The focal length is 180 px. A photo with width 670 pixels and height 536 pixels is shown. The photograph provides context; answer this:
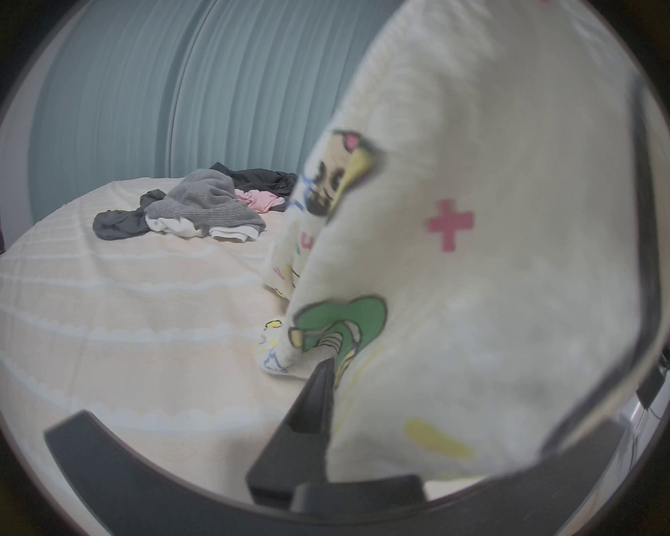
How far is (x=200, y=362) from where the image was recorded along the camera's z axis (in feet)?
0.36

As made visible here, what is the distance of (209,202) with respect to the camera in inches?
10.76

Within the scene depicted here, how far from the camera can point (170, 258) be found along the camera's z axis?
0.20m

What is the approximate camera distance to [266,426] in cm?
8.9

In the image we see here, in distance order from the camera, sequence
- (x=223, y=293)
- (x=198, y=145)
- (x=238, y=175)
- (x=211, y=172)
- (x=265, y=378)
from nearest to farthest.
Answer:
(x=265, y=378), (x=223, y=293), (x=211, y=172), (x=238, y=175), (x=198, y=145)

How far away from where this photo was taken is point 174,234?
25.4 centimetres

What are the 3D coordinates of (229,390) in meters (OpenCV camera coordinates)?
(-0.074, 0.087, 0.102)

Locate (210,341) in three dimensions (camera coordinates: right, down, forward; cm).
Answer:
(-10.6, 6.3, 13.0)

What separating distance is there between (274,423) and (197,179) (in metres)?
0.43

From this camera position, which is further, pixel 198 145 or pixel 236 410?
pixel 198 145

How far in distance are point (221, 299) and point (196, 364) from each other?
7.7 cm

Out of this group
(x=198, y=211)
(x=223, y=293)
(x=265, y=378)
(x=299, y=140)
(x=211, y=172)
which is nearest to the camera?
(x=265, y=378)

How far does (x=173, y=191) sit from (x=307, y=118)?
1331 millimetres

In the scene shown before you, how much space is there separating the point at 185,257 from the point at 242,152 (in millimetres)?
1284

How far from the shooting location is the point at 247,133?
1.03 m

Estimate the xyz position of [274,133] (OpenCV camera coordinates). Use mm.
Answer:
(-444, -997, 1117)

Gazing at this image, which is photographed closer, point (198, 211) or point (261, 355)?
point (261, 355)

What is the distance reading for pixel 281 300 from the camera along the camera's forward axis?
0.648 feet

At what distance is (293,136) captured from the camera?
1.19m

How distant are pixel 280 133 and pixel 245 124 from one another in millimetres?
265

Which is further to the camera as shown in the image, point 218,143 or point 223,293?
point 218,143

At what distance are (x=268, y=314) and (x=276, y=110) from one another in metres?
1.51

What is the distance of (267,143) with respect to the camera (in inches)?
44.72
